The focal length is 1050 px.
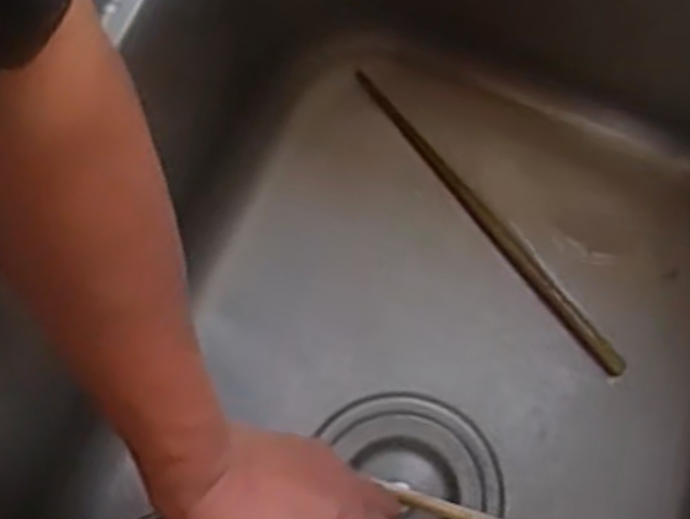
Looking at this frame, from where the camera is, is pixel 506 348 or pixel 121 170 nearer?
pixel 121 170

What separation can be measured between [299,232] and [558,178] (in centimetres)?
15.1

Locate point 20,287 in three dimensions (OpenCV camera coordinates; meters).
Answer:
(-0.113, 0.010, 0.373)

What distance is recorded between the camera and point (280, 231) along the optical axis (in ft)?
1.979

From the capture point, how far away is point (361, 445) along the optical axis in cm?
57.1

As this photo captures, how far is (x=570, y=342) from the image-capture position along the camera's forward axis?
57.5 cm

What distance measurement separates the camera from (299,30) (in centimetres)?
60.2

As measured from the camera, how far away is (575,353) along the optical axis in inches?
22.57

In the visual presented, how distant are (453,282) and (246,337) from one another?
4.71 inches

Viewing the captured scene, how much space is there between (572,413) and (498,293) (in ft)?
0.256

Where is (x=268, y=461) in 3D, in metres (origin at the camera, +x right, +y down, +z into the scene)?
(-0.033, 0.088, 0.462)

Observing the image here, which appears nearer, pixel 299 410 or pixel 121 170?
pixel 121 170

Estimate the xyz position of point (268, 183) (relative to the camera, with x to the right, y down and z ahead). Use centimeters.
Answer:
(-4.4, -4.4, 60.8)

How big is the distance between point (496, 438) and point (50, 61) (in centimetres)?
34.8

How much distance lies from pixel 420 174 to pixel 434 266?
5.4cm

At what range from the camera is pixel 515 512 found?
1.818 ft

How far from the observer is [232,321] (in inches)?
23.27

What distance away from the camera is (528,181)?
598 millimetres

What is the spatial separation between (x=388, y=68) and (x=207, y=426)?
0.265 metres

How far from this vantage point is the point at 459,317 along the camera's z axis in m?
0.586

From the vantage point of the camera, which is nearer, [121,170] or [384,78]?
[121,170]
